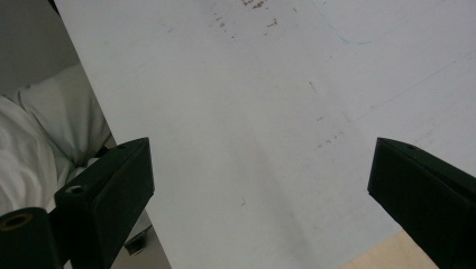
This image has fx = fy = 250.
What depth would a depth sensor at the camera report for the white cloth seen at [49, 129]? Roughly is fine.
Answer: 433 mm
